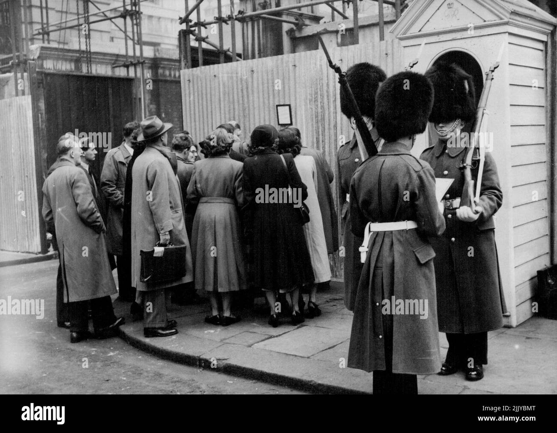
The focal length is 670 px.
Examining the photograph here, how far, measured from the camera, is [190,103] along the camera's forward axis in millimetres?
9953

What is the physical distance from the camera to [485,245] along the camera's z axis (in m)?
4.80

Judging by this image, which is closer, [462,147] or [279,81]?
[462,147]

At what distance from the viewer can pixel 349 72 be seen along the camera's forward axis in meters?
5.36

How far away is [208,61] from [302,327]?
6098mm

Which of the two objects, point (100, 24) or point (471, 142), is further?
point (100, 24)

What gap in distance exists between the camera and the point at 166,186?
628 cm

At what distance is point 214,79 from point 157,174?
12.1 ft

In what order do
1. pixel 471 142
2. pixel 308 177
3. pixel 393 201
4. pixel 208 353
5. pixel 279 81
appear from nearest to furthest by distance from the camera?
pixel 393 201 → pixel 471 142 → pixel 208 353 → pixel 308 177 → pixel 279 81

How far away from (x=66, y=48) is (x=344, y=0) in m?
5.88

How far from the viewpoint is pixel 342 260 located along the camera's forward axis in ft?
27.4

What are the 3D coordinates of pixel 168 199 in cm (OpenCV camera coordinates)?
(-103, -16, 629)

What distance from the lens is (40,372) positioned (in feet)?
18.8

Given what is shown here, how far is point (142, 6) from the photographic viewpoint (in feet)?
56.3

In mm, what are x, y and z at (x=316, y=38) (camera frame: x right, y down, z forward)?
(618, -2903, 10922)

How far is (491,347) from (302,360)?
1.57m

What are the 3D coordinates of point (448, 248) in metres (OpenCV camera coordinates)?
(1.24, 0.23, 4.86)

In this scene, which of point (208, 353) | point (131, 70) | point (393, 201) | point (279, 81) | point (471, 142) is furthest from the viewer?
point (131, 70)

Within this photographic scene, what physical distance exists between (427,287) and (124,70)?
12.5m

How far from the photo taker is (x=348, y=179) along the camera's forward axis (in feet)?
17.6

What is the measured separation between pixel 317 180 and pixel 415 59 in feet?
8.42

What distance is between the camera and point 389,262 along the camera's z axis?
13.1ft

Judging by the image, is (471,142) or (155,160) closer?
(471,142)
